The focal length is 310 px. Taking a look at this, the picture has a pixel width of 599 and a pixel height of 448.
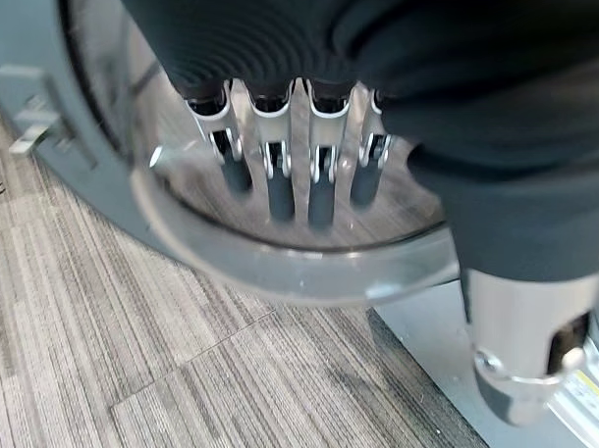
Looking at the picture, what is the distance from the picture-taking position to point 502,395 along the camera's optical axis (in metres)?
0.079

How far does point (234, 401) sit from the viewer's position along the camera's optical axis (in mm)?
460

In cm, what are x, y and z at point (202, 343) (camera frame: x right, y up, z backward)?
(-16.4, -20.4, -51.1)

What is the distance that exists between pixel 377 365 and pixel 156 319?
39.6cm

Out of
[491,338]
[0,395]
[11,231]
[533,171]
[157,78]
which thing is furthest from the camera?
[11,231]

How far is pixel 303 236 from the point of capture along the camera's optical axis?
7.14 inches

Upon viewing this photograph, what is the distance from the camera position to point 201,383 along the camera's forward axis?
471mm

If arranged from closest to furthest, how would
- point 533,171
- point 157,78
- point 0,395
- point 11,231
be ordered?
point 533,171
point 157,78
point 0,395
point 11,231

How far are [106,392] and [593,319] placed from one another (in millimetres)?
616

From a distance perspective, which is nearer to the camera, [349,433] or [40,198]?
[349,433]

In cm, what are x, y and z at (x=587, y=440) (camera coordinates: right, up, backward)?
(29.0, -21.8, -28.0)

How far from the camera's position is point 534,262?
0.057m

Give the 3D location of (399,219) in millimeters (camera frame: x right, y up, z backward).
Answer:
(59, 3, -179)

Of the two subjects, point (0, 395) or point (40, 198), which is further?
point (40, 198)

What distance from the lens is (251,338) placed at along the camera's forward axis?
0.526m

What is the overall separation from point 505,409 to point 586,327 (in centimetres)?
3.4

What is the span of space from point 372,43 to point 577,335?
0.075m

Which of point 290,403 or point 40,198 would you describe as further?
point 40,198

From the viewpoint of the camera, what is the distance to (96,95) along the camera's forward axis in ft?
0.480

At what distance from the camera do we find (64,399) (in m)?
0.437

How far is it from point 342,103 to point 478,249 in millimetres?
74

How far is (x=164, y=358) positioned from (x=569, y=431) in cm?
53.7

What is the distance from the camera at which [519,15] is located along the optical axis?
41mm
